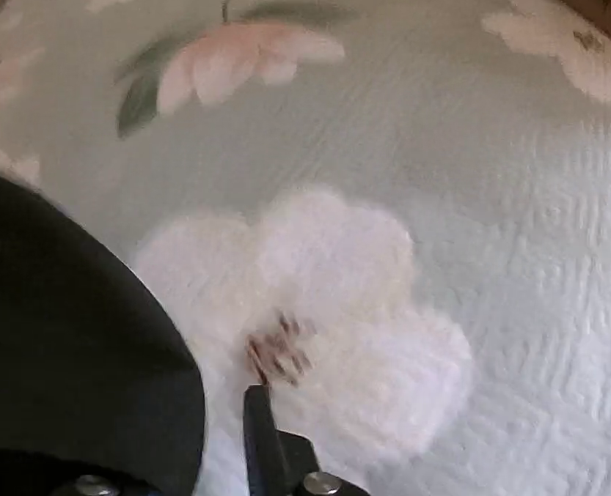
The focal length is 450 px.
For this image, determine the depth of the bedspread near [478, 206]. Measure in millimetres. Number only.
243
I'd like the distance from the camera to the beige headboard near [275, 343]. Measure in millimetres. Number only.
Not in frame.
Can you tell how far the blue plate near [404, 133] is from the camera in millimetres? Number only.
Not found.
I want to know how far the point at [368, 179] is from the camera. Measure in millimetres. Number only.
268
